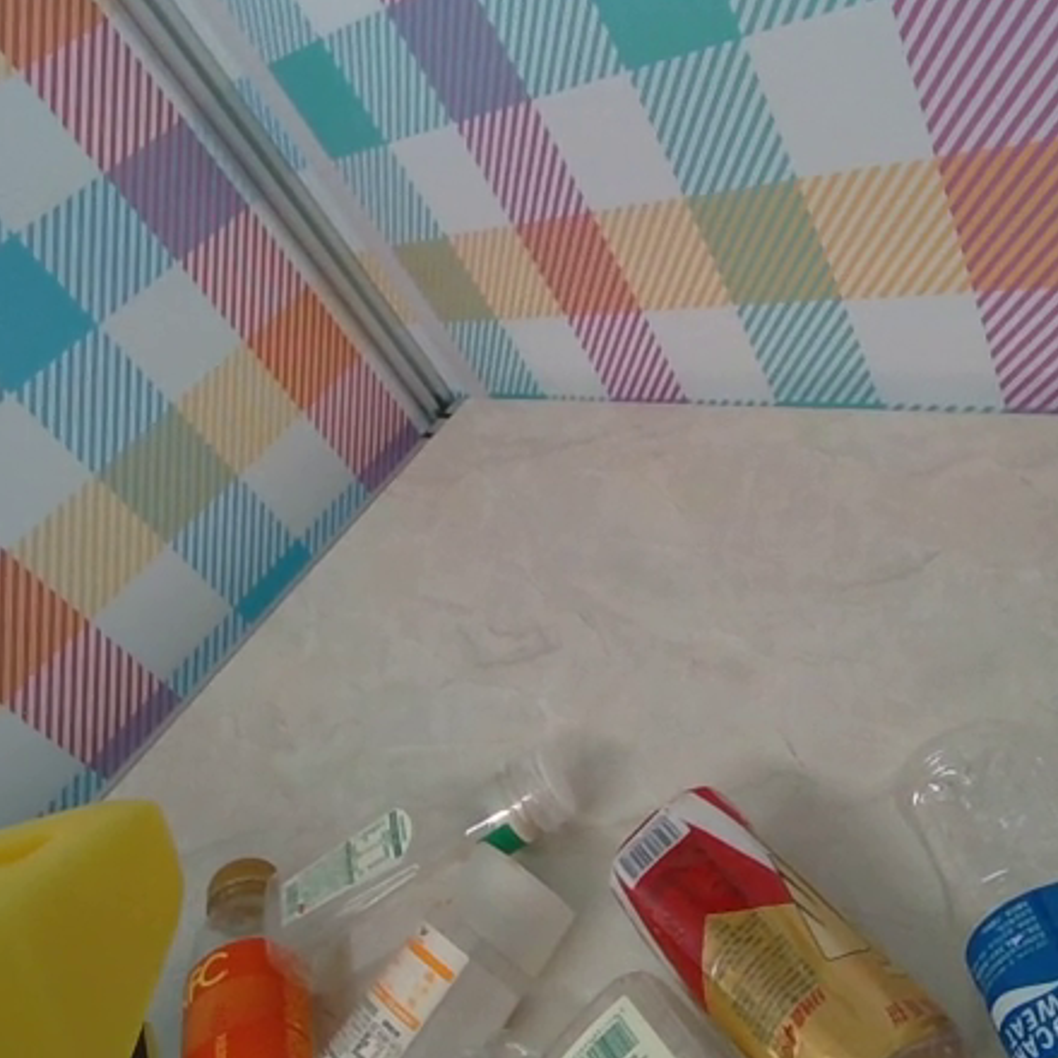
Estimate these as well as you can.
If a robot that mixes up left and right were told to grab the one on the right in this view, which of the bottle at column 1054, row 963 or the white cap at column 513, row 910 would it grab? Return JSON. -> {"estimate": "the white cap"}
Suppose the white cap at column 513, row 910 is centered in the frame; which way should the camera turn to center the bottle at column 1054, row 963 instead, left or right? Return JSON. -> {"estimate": "right"}
